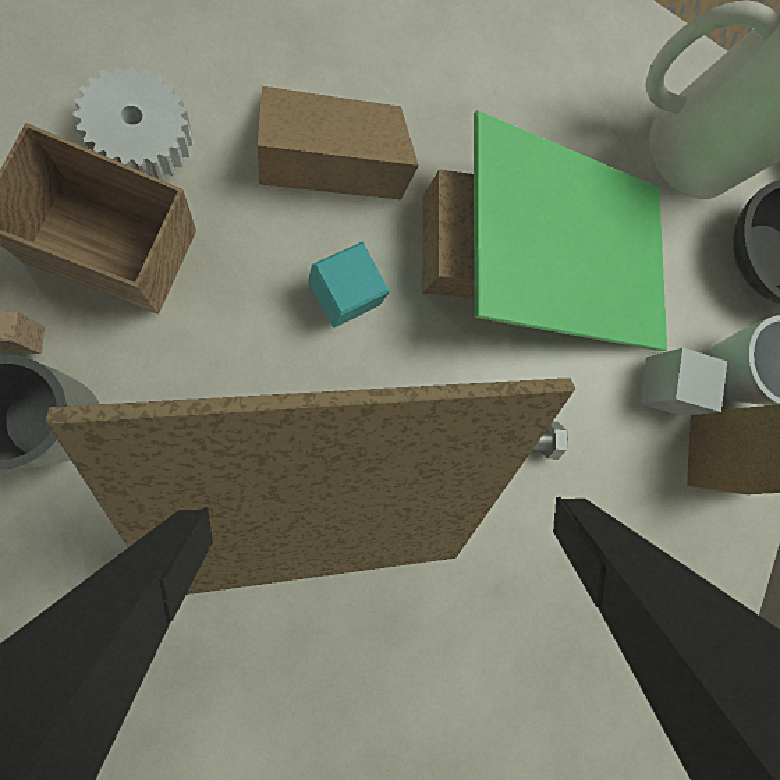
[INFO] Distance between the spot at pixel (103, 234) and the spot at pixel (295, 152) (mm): 107 millimeters
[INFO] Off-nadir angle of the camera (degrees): 14°
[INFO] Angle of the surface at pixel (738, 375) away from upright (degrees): 8°
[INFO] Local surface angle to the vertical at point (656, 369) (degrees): 0°
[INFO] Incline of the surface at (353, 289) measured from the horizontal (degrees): 0°
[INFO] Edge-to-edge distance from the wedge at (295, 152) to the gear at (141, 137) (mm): 35 millimeters
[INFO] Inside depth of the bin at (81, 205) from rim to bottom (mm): 44 millimeters
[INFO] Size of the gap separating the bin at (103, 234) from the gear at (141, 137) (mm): 10 millimeters
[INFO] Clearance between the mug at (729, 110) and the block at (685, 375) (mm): 117 millimeters
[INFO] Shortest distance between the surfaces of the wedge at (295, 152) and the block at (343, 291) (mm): 39 millimeters
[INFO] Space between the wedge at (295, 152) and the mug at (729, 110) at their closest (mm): 146 millimeters
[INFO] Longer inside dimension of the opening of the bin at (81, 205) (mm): 65 millimeters
